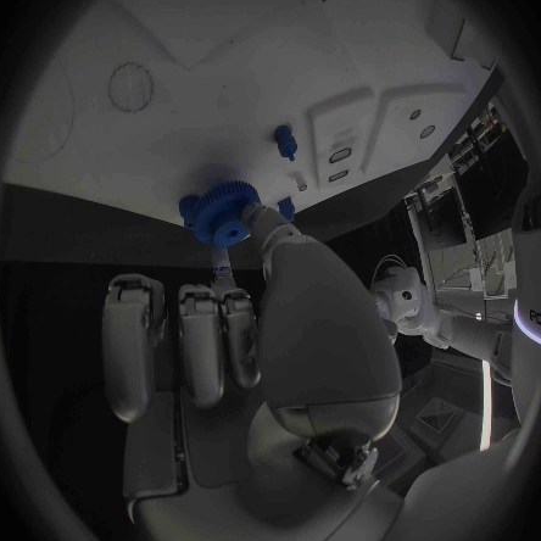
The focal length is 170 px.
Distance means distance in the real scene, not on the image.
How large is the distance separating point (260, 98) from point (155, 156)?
2.96 inches

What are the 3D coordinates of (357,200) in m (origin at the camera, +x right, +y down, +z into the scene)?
(0.183, -0.117, 0.304)

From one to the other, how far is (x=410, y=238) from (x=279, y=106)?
5.232 feet

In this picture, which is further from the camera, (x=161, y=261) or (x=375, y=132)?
(x=161, y=261)

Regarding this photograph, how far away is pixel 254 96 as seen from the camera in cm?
7.6

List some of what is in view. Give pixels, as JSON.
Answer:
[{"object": "board", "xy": [219, 77]}, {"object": "gear", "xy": [218, 213]}]

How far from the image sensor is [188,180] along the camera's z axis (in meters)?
0.119

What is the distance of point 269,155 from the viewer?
5.05 inches

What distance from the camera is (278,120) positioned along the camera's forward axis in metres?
0.097

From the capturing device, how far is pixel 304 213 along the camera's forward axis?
0.291 metres

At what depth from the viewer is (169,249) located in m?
0.227

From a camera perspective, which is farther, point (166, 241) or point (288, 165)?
point (166, 241)

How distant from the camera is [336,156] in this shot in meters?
0.141

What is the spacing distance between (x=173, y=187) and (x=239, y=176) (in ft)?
0.197

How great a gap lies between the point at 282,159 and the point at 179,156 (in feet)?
0.289

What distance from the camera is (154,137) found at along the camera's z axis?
0.071 meters

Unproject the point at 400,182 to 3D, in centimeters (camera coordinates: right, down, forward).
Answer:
(27.4, -14.8, 26.3)

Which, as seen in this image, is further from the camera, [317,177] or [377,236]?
[377,236]
